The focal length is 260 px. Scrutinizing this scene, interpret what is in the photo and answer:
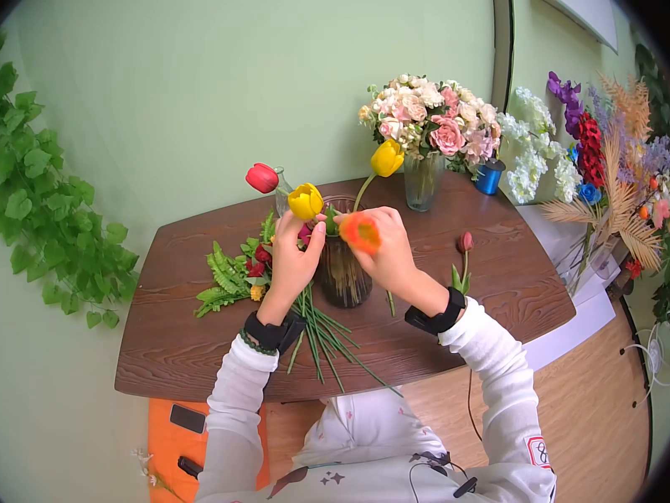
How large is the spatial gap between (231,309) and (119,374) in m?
0.382

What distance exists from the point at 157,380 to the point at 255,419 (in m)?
0.306

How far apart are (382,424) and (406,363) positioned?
0.169 m

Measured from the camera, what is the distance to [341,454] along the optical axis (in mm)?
409

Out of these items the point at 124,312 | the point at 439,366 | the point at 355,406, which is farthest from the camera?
the point at 124,312

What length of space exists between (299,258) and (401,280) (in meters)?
0.131

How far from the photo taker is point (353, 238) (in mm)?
242

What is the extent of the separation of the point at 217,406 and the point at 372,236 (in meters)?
0.313

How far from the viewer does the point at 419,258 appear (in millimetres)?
562

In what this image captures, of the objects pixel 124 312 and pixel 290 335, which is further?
pixel 124 312

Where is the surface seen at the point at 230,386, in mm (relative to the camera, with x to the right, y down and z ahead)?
(-144, 189, 302)

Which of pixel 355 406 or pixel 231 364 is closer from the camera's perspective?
pixel 231 364

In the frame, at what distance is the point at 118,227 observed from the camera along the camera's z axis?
1.767ft

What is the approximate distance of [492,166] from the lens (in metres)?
0.643

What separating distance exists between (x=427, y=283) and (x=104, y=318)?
0.931m

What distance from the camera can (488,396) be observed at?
10.32 inches

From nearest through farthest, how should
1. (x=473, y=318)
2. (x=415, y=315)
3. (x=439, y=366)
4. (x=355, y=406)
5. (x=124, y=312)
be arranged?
(x=473, y=318)
(x=415, y=315)
(x=439, y=366)
(x=355, y=406)
(x=124, y=312)

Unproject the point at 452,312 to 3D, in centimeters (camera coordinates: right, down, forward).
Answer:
(15.2, 7.6, 30.1)

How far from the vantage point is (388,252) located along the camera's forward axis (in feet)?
0.968

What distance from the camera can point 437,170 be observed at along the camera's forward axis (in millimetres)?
543

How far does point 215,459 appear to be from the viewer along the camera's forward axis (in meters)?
0.214

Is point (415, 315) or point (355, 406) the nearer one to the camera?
point (415, 315)

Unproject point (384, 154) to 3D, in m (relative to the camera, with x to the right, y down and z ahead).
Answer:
(0.064, -0.122, 0.304)
